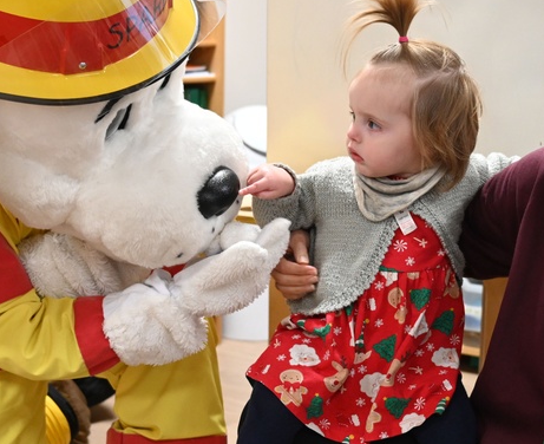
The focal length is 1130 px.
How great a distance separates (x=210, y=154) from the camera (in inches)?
62.0

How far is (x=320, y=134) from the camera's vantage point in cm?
219

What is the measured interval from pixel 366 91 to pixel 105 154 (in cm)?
37

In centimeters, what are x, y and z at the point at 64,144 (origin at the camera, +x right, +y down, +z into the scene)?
(-28, -10, 151)

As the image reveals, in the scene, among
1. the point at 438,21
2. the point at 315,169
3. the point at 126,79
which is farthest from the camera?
the point at 438,21

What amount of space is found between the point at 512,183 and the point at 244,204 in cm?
73

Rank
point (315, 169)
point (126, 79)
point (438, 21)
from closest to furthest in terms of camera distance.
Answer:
point (126, 79)
point (315, 169)
point (438, 21)

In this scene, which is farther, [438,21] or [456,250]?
[438,21]

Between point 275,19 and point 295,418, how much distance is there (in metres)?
0.91

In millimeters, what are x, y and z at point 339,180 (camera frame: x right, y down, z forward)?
(100, -62, 1707)

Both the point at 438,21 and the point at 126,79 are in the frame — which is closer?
the point at 126,79

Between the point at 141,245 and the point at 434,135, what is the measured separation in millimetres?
433

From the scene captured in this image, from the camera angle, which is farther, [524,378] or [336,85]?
[336,85]

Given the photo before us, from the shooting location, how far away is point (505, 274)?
1.69 m

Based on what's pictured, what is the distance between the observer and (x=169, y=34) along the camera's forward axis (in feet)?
5.15

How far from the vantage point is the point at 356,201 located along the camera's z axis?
1.68m

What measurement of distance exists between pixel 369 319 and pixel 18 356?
1.68 ft

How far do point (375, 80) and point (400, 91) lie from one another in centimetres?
4

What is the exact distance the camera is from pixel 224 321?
3378 mm

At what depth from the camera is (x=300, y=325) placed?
166cm

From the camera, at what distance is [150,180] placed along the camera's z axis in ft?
5.06

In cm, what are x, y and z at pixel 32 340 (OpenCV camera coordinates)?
(-35, 17, 162)

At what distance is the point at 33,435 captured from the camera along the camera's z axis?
6.07 feet
